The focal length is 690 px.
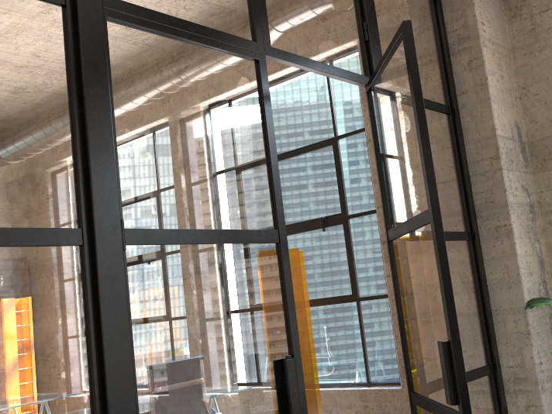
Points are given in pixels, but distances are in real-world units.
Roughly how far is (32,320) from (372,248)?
137 inches

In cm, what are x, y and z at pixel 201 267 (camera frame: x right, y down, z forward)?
(-26, 21, 238)

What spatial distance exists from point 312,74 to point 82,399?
3.99m

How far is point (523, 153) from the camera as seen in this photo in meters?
4.19

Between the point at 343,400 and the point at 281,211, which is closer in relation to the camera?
the point at 281,211

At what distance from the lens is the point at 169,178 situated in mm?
2349

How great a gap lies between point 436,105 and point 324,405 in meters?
2.53

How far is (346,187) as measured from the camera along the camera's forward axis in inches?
207

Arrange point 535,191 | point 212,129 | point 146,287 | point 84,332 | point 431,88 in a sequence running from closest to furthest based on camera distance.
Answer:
point 84,332 < point 146,287 < point 212,129 < point 431,88 < point 535,191

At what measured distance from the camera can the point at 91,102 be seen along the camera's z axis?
2127mm

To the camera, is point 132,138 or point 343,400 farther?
point 343,400

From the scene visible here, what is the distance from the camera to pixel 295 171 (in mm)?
5599

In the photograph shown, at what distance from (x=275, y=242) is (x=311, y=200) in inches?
111

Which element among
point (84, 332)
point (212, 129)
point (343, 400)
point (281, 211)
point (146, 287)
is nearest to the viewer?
point (84, 332)

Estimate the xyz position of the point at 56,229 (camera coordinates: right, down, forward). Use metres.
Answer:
(-0.63, 0.06, 1.99)

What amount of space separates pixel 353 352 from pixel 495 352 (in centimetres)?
149

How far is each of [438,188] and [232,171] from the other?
160 cm

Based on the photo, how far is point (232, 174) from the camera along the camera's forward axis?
2584 mm

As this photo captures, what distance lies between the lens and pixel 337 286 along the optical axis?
17.3 feet

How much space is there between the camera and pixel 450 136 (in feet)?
13.2

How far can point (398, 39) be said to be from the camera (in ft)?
9.04

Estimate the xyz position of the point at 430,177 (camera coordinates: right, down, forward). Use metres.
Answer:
(0.58, -0.11, 2.55)

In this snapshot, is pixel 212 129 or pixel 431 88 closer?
pixel 212 129
